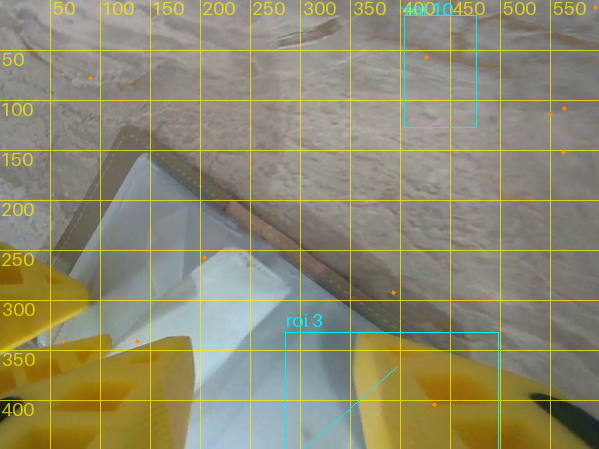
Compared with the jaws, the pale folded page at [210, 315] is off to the left.
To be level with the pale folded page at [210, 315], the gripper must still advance 0.05 metres.
